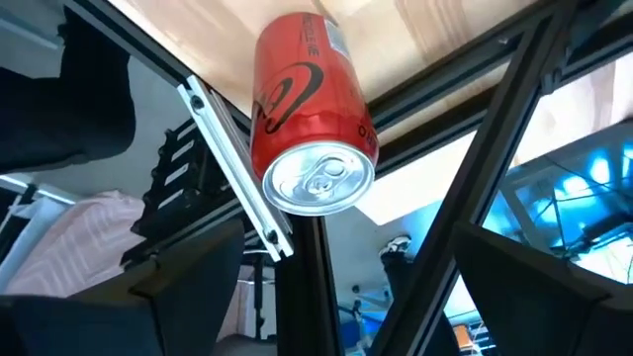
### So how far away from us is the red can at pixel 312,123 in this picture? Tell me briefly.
That's 13.7 centimetres.

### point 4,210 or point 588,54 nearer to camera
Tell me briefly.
That would be point 588,54.

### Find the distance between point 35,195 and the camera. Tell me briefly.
It's 136.6 centimetres away.

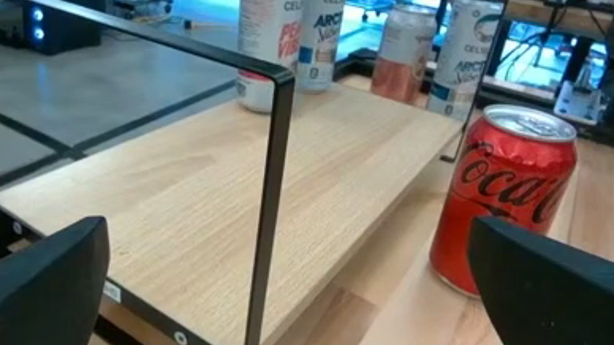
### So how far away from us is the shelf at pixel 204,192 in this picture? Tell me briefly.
That's 36.0 centimetres.

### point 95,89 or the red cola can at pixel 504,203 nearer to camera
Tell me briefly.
That would be the red cola can at pixel 504,203.

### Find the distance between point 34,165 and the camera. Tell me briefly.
It's 185.8 centimetres away.

